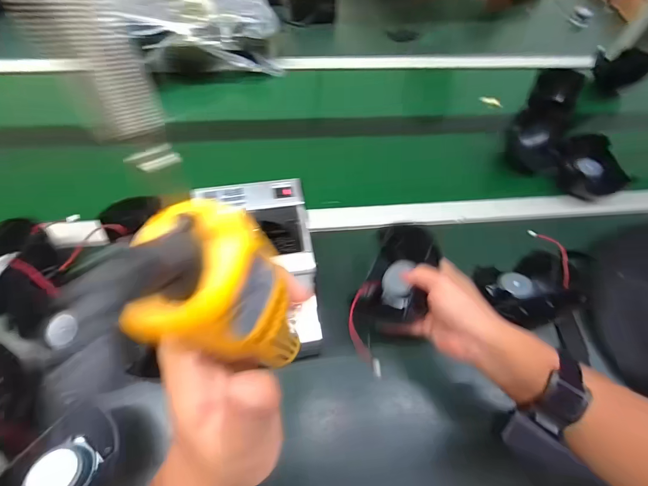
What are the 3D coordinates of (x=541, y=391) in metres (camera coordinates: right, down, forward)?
(0.199, 0.137, 0.309)

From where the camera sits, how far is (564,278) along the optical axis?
1.480 feet

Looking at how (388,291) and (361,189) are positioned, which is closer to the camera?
(388,291)

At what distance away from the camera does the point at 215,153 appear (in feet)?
3.487

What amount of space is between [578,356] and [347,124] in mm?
796

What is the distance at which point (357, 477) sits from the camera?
492 mm

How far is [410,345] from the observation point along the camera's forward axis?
48.0 cm

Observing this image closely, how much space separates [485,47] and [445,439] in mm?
1066

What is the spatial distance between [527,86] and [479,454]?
2.296 feet

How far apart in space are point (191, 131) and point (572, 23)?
110.7 centimetres

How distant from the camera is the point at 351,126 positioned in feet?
3.308

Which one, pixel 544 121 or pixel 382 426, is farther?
pixel 544 121

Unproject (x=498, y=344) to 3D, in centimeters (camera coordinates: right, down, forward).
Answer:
(16.8, 9.8, 32.4)

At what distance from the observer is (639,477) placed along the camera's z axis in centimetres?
29.8

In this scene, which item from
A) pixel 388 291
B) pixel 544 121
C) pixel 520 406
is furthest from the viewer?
pixel 544 121

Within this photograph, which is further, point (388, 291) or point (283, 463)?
point (283, 463)

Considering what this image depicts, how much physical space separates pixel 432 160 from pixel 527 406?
66.3 cm

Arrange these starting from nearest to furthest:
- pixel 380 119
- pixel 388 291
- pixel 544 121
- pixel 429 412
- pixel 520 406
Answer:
pixel 520 406 → pixel 388 291 → pixel 429 412 → pixel 544 121 → pixel 380 119

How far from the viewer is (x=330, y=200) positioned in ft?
3.549

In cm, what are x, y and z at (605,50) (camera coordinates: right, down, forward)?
(66.0, -44.9, 79.8)

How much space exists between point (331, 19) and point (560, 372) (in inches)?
36.91

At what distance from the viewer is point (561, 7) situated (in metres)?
0.959

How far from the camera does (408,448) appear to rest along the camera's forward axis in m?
0.476
